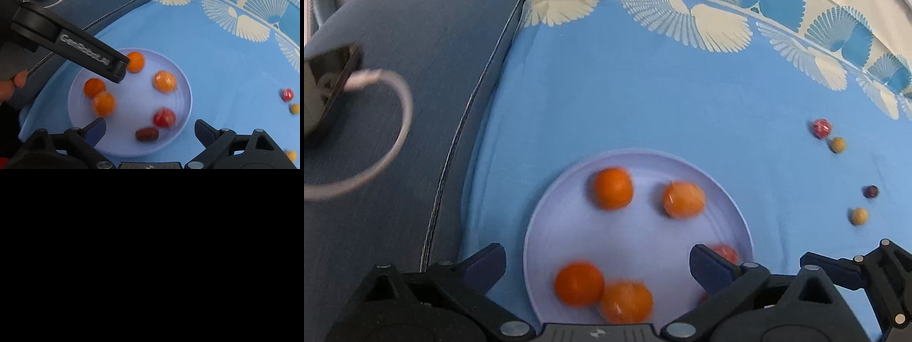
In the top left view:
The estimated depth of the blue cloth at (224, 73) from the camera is 30.1 centimeters.
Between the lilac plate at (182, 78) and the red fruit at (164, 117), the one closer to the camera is the red fruit.
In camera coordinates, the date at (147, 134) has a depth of 20.7 centimeters.
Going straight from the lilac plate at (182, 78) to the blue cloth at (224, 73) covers 11.1 centimeters.
